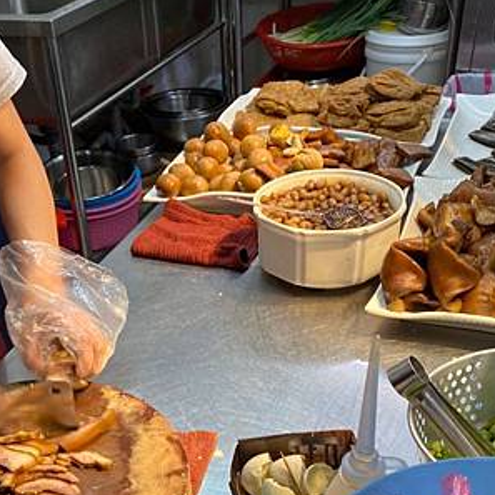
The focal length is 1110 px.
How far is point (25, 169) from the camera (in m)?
1.304
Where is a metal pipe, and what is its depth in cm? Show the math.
Location: (69, 145)
Edges: (50, 37), (87, 257)
Apparent size = sqrt((87 - 50)**2 + (257 - 37)**2) = 223 px
Physical size ~ 43.2 cm
Distance = focal length * physical size / apparent size = 1110 * 43.2 / 223 = 215.0 cm
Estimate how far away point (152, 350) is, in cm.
129.4
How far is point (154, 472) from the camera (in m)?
1.075
